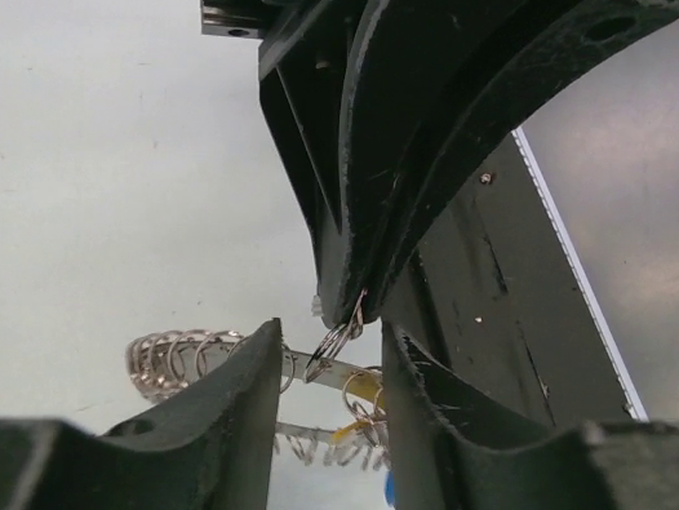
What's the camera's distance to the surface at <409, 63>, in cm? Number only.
8.9
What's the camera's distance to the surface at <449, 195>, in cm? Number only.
12.9
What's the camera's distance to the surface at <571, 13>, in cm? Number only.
7.9
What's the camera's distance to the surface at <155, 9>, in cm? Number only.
53.5
